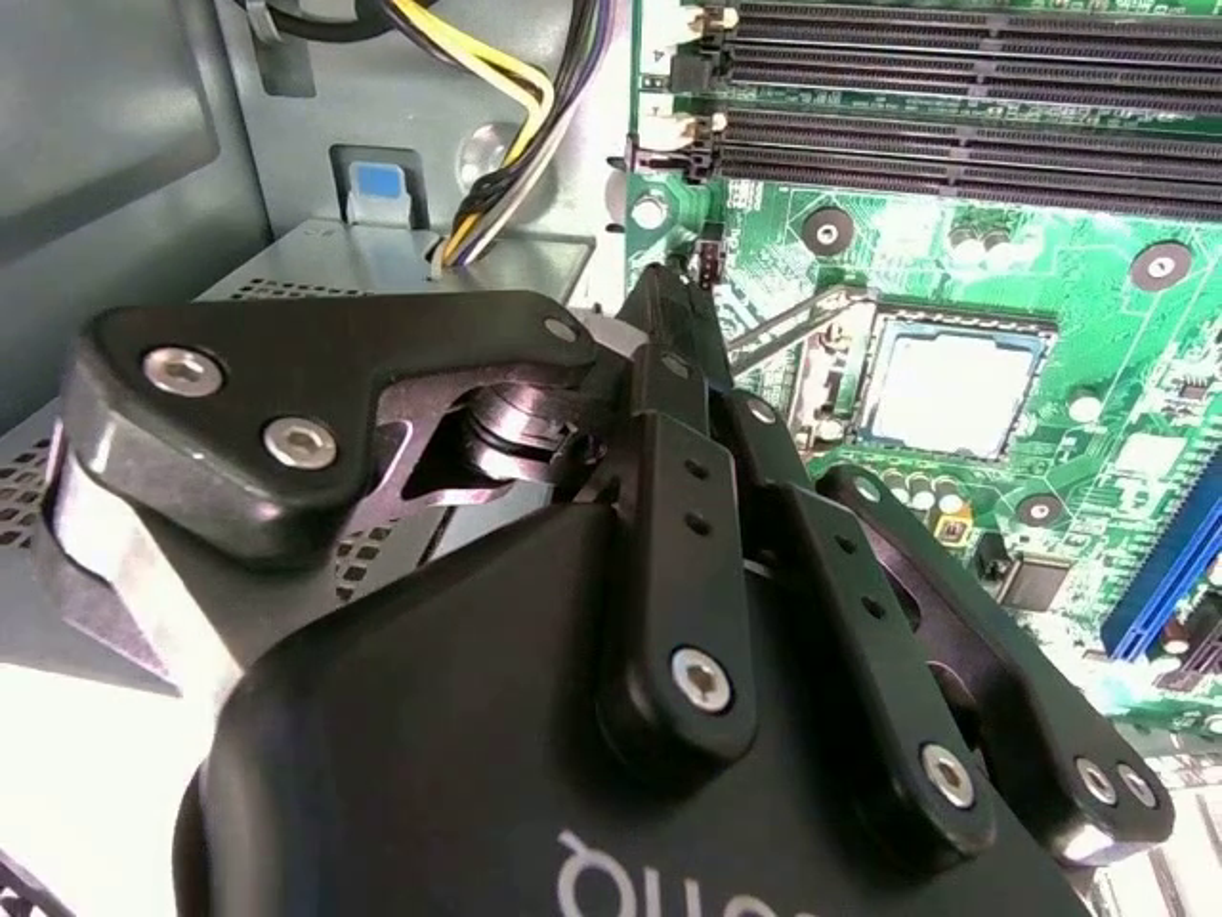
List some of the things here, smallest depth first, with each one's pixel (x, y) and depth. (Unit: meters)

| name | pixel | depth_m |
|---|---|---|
| black RAM slot | [1154, 54] | 0.144 |
| black RAM slot | [967, 69] | 0.152 |
| black RAM slot | [948, 71] | 0.153 |
| yellow and black cable bundle | [548, 104] | 0.155 |
| black RAM slot | [1117, 153] | 0.157 |
| black RAM slot | [1144, 197] | 0.161 |
| green motherboard | [969, 255] | 0.173 |
| blue expansion slot | [1180, 558] | 0.207 |

